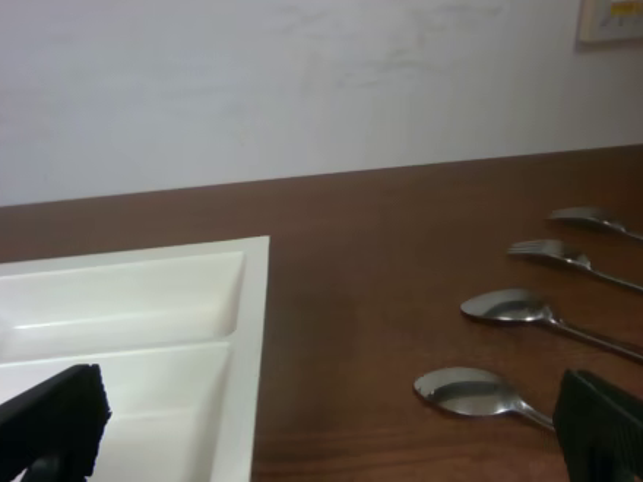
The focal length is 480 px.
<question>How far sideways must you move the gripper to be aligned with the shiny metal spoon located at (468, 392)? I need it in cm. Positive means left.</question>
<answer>-9.1</answer>
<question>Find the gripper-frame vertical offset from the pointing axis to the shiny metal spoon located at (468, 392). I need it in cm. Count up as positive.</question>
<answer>-15.9</answer>
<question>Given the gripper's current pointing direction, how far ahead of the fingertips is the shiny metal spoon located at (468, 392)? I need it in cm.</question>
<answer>16.0</answer>
